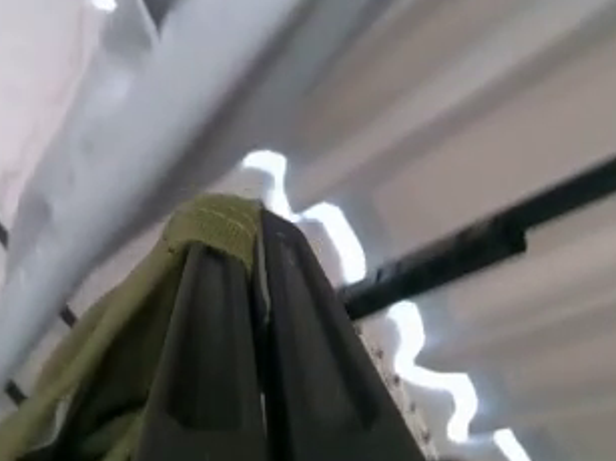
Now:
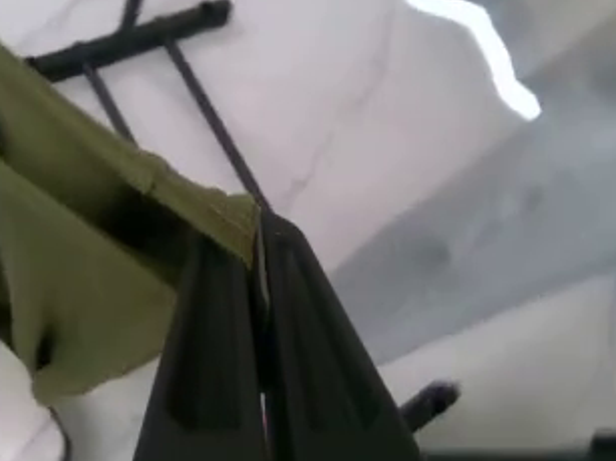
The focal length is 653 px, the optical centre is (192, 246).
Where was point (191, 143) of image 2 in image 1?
out of view
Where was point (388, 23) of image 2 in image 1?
[79, 22]
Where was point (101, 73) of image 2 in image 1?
out of view
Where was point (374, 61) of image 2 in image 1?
[68, 56]
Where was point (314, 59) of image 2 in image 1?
[9, 57]
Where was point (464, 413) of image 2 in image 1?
hidden
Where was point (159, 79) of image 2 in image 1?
out of view
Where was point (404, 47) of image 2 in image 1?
[95, 43]
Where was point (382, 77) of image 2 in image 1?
[78, 71]
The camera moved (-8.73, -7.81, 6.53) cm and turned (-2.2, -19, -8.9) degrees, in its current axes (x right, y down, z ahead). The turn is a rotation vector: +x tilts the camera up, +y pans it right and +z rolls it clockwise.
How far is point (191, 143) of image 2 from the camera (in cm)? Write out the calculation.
In image 1: out of view, so can't triangulate
Depth by eye ≈ 101.4 cm
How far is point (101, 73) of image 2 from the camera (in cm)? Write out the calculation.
In image 1: out of view, so can't triangulate
Depth by eye ≈ 100.7 cm
